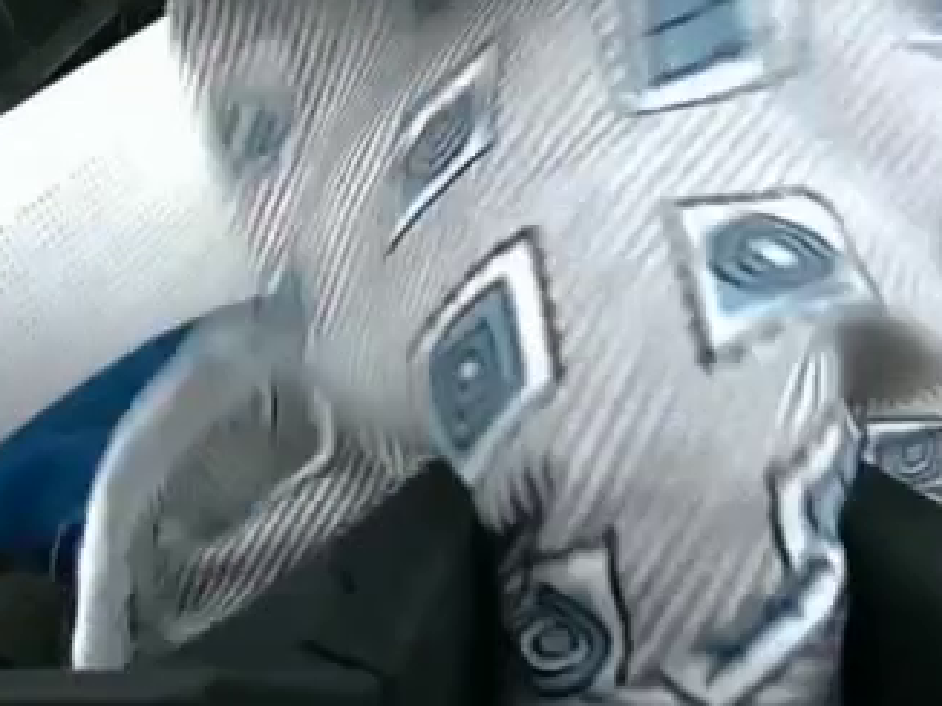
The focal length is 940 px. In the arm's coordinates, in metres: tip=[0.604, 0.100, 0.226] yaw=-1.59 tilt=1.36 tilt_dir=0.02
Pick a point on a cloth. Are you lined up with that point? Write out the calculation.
Cloth: at (704, 96)
Spot straight below the gripper: (650, 487)
Error right in the image ~ 0.013 m
Error up in the image ~ 0.014 m
Image right, in the arm's axes = (cos(yaw), sin(yaw)) = (cos(-1.59), sin(-1.59)) = (-0.019, -1.000)
Image up, in the arm's axes = (-sin(yaw), cos(yaw)) = (1.000, -0.019)
Move = error right * image right + error up * image up = 0.013 * (-0.019, -1.000) + 0.014 * (1.000, -0.019) = (0.014, -0.013) m
Target = tip + move = (0.604, 0.100) + (0.014, -0.013) = (0.618, 0.087) m
Distance to move = sqrt(0.014**2 + (-0.013)**2) = 0.019 m
Lined up (within 0.02 m)? 0.019 < 0.02, so yes
